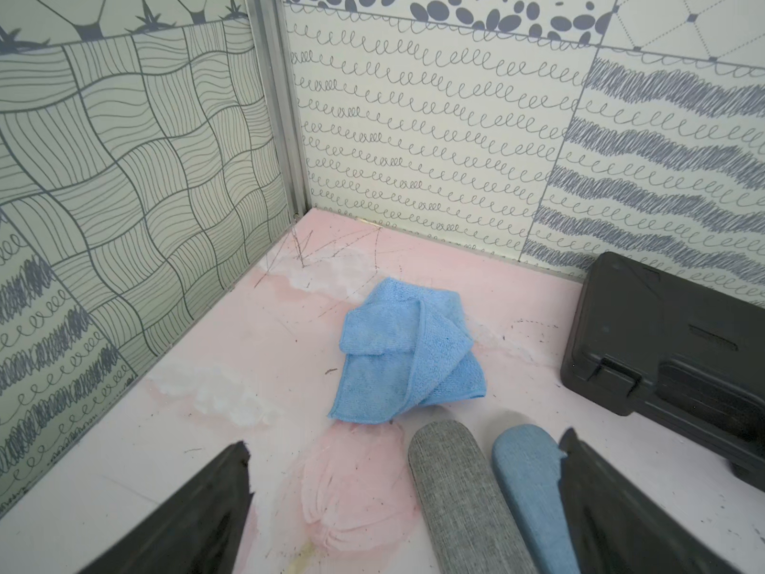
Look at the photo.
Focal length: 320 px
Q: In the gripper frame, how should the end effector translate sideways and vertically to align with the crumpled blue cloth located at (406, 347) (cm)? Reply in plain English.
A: In gripper coordinates, pointing the fingers straight at the crumpled blue cloth located at (406, 347) calls for a shift of 0.1 cm to the left and 12.8 cm down.
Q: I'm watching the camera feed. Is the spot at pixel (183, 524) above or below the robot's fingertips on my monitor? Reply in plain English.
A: The spot at pixel (183, 524) appears below the robot's fingertips in the shot.
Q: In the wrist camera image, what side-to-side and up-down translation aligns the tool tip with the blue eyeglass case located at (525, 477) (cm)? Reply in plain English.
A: Lining up the fingers on the blue eyeglass case located at (525, 477) means moving them 9.7 cm to the right and 16.4 cm down.
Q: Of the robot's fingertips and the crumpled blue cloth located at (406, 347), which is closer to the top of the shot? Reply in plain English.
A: The crumpled blue cloth located at (406, 347) is closer to the top edge than the robot's fingertips.
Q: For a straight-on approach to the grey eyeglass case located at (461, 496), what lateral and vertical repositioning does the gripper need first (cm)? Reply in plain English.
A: The horizontal and vertical correction to target the grey eyeglass case located at (461, 496) is 4.2 cm to the right and 16.3 cm down.
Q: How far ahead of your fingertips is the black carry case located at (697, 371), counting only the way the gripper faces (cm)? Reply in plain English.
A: Along the gripper's pointing direction, the black carry case located at (697, 371) lies ahead of the fingertips by 17.4 cm.
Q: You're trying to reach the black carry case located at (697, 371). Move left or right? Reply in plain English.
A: Measured against the claw, the black carry case located at (697, 371) lies right.
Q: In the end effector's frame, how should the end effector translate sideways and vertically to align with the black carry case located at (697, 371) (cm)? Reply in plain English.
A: The sideways and vertical offset from the gripper's axis to the black carry case located at (697, 371) is 27.8 cm to the right and 12.3 cm down.
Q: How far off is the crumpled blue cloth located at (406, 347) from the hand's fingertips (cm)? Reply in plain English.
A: The straight-line distance between the gripper tips and the crumpled blue cloth located at (406, 347) is 25.0 cm.
